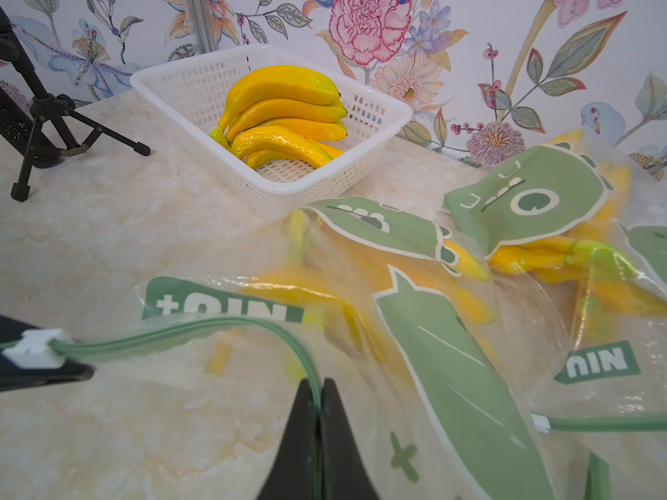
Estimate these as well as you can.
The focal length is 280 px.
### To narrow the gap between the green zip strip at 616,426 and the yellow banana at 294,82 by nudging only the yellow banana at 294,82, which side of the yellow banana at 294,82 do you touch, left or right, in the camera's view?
left

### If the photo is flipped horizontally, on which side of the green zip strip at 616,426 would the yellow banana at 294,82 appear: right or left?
right

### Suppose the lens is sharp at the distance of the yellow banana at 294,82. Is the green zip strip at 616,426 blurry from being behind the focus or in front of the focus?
in front of the focus

